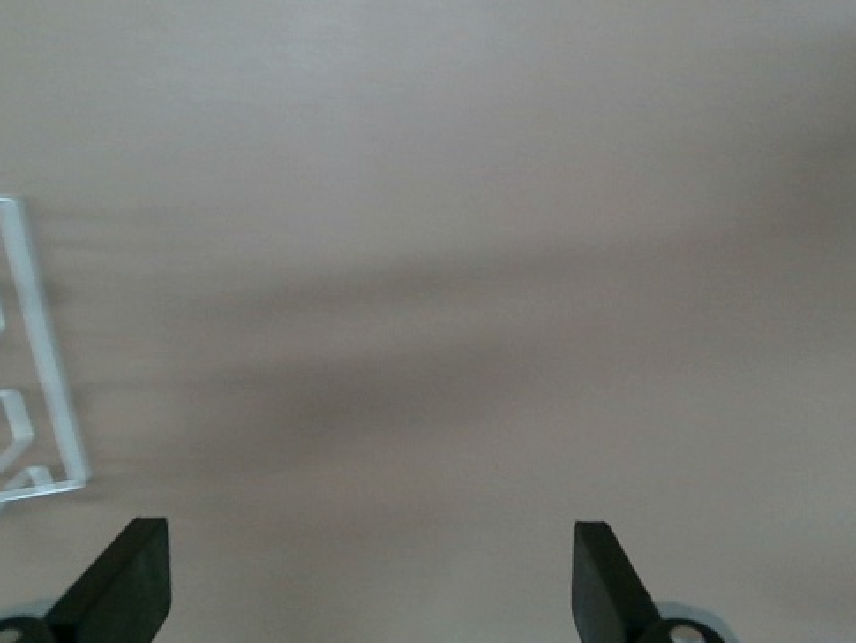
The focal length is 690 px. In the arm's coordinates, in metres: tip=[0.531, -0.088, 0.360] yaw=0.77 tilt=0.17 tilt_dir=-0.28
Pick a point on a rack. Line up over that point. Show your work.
Rack: pixel (34, 354)
Going straight down, the gripper lands at: (364, 246)
Gap right in the image ≈ -0.248 m
Gap up in the image ≈ -0.072 m
Image right, in the arm's axes = (cos(yaw), sin(yaw)) = (cos(0.77), sin(0.77)) = (0.718, 0.696)
Image up, in the arm's axes = (-sin(yaw), cos(yaw)) = (-0.696, 0.718)
Move = gap right × image right + gap up × image up = -0.248 × (0.718, 0.696) + (-0.072) × (-0.696, 0.718) = (-0.128, -0.224) m
Target = tip + move = (0.531, -0.088) + (-0.128, -0.224) = (0.403, -0.312) m
Length of the move = √((-0.128)² + (-0.224)²) = 0.258 m
Already lined up (within 0.02 m)? 0.258 ≥ 0.02, so no
